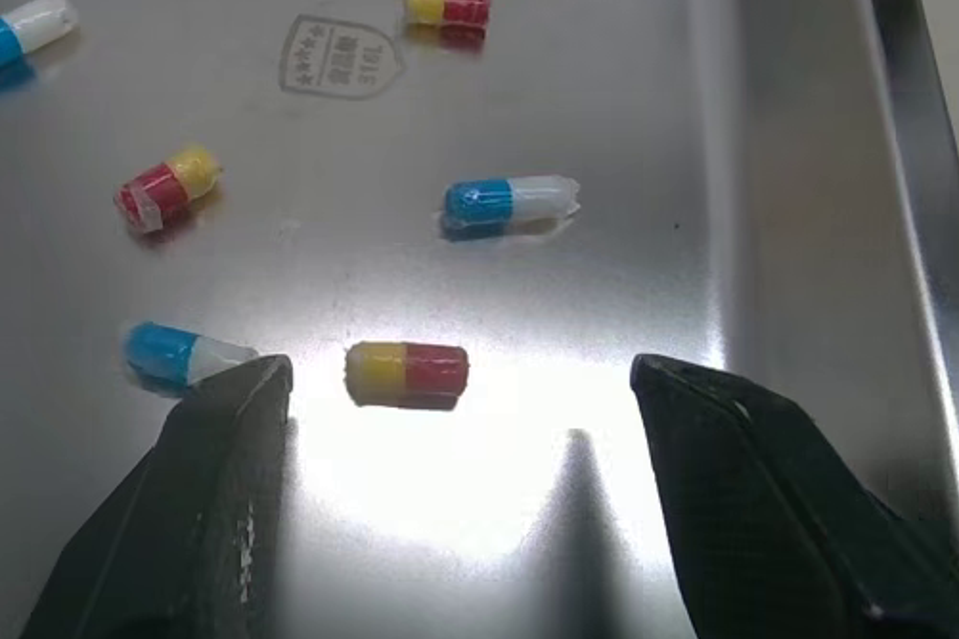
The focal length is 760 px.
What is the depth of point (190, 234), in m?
0.122
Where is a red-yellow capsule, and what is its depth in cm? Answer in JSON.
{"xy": [408, 372], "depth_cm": 11.2}
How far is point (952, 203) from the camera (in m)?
0.107
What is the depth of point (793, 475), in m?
0.069
